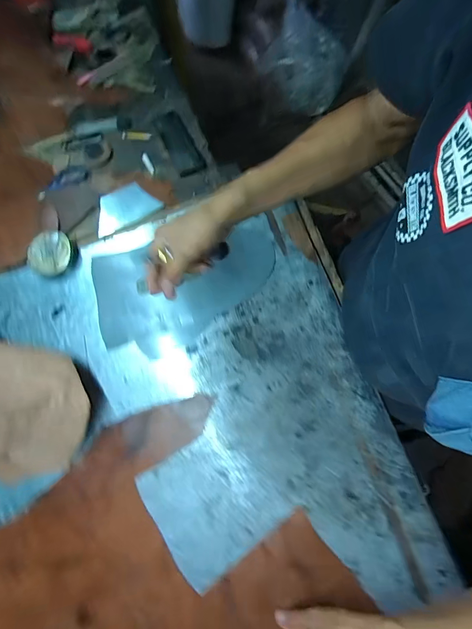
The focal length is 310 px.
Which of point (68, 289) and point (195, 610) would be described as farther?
point (68, 289)

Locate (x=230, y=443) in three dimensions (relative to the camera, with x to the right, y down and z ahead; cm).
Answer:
(-0.8, 19.3, 46.7)

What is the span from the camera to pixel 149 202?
0.587 metres

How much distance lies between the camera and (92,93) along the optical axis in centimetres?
69.7

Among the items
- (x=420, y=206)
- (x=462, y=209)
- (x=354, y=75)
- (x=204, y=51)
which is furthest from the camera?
(x=204, y=51)

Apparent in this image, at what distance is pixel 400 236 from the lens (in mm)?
288

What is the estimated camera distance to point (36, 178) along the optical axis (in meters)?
0.645

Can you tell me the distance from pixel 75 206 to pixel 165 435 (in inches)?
17.34

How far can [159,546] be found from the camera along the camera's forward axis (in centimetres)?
44.9

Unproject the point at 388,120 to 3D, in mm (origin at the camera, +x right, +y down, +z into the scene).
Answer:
(175, -223, 358)

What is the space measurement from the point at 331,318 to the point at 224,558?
0.377m

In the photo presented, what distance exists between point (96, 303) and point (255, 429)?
1.096 ft

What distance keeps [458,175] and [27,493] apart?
2.084 feet

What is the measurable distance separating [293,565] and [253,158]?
1867mm

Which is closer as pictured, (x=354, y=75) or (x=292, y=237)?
(x=292, y=237)

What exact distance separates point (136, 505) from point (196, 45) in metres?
2.176

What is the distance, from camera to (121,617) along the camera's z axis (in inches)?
16.73

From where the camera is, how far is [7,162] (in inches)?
24.55

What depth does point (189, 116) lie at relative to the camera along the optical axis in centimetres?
65.9

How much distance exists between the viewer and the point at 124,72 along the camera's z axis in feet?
2.301

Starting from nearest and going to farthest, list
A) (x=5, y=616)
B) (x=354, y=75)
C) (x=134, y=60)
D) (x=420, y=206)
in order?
(x=420, y=206), (x=5, y=616), (x=134, y=60), (x=354, y=75)

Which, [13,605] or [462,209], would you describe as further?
[13,605]

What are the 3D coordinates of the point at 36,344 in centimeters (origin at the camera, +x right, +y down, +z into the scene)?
(-32.8, 5.0, 51.5)
